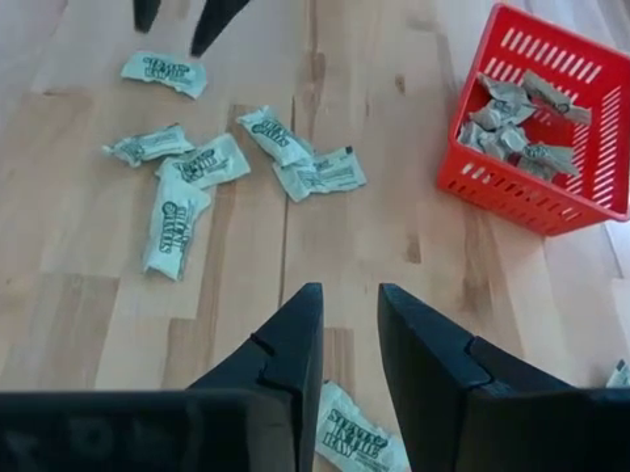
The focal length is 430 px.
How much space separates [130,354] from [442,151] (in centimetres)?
24.1

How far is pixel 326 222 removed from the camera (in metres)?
0.269

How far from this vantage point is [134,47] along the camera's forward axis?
0.309 metres

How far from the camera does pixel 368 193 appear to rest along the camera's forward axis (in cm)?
28.3

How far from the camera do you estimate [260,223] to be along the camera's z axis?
10.31 inches

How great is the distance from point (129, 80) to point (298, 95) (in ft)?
0.386

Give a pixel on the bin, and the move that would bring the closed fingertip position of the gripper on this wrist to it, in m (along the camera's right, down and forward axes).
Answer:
(612, 133), offset (0.190, -0.088, 0.176)

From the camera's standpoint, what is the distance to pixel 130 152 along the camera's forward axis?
254mm

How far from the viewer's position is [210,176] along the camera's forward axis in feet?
0.872

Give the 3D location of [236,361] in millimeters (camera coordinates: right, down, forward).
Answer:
(-12, 20, 68)

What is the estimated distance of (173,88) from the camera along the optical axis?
297 millimetres

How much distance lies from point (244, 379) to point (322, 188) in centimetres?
22.0

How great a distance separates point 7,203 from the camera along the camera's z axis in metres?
0.242

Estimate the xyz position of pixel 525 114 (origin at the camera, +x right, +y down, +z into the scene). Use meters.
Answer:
(0.158, -0.091, 0.318)

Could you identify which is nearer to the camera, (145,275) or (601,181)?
(145,275)

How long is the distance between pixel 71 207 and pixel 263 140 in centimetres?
12.1

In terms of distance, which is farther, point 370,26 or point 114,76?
point 370,26

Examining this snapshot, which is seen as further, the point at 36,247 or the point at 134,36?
the point at 134,36
